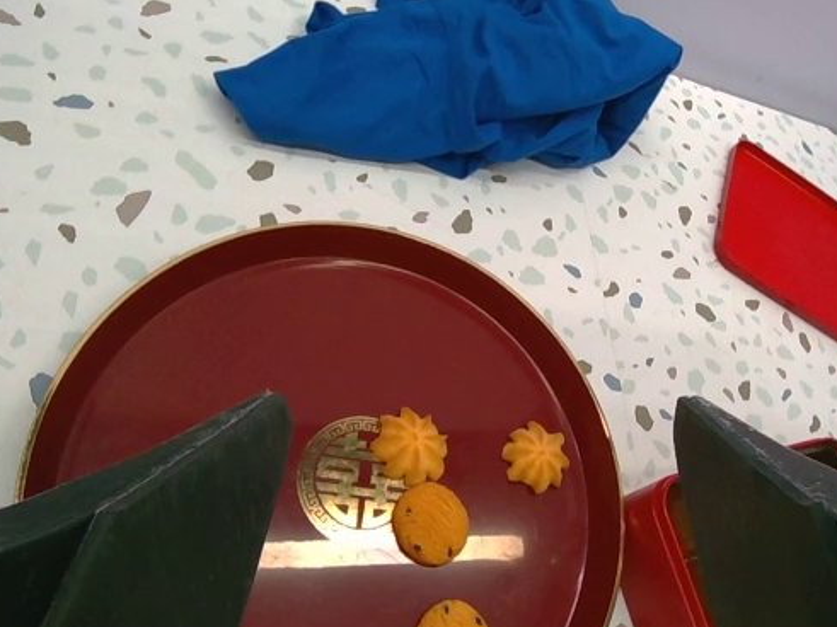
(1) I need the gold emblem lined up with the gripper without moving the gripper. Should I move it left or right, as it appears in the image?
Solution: right
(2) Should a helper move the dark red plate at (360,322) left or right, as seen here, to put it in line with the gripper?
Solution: right
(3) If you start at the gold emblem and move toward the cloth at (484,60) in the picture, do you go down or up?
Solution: up
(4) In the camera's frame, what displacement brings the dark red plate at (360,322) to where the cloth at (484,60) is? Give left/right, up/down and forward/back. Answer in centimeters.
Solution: right by 7.3 centimeters / up by 18.0 centimeters / forward by 5.5 centimeters
